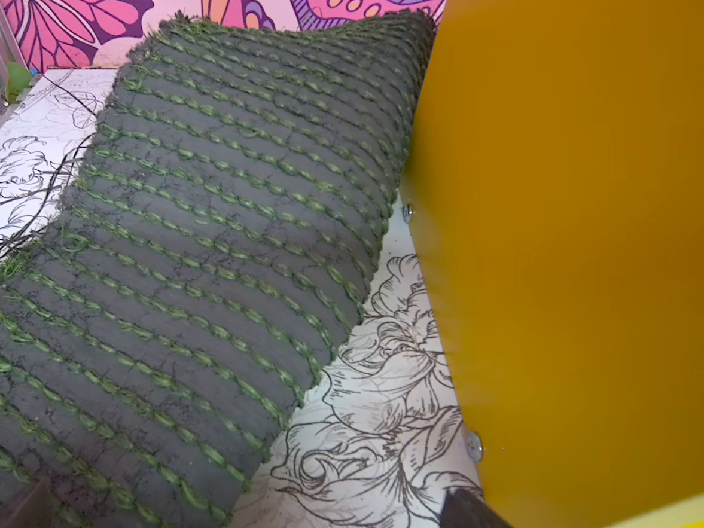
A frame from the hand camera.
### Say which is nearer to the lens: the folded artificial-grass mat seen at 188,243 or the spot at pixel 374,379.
folded artificial-grass mat seen at 188,243

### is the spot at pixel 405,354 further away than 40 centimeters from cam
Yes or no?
No

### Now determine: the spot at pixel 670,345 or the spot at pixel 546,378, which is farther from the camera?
spot at pixel 546,378

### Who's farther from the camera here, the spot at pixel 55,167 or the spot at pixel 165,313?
spot at pixel 55,167

